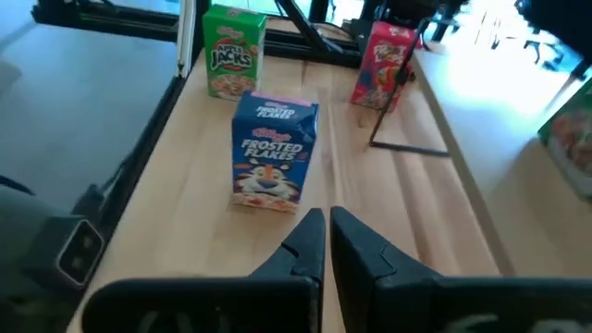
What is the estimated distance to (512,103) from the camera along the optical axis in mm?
282

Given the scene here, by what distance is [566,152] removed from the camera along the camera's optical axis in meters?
0.223

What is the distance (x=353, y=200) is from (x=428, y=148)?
0.560ft

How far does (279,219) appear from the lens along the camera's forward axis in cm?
33.1

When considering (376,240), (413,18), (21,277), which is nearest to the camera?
(376,240)

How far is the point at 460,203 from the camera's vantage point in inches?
15.21

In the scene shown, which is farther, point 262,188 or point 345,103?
point 345,103

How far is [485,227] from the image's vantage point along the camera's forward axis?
186 mm

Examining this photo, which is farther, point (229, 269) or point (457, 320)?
point (229, 269)

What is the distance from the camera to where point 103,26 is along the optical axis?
531 mm

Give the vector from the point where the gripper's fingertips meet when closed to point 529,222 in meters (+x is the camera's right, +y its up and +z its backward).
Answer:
(0.131, -0.016, -0.076)

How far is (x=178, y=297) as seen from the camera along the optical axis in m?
0.035

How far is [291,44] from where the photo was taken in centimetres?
57.8

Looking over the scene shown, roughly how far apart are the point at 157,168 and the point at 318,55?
371 millimetres

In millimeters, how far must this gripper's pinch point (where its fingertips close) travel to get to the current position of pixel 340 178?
280

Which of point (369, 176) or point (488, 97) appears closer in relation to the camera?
point (488, 97)

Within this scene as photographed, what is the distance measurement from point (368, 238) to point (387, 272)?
0.017 metres

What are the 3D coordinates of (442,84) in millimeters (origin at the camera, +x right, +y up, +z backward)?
(135, 79, -286)

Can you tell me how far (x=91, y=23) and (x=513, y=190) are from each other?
0.667 m

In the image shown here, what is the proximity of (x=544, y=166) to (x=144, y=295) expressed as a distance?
0.913 ft

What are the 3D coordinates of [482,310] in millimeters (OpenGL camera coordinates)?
(22, -17, -36)

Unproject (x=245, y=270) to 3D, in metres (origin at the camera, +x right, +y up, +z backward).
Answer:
(-0.054, -0.099, -0.287)

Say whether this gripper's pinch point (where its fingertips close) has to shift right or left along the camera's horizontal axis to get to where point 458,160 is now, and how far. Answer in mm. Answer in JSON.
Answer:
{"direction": "right", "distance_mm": 106}

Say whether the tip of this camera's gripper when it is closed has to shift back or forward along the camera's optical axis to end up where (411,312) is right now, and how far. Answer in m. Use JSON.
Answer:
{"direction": "back", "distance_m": 0.065}

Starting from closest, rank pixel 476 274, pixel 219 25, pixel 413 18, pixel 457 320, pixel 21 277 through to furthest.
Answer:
pixel 457 320
pixel 21 277
pixel 476 274
pixel 219 25
pixel 413 18

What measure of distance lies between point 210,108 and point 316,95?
17.6 centimetres

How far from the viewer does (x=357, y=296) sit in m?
0.070
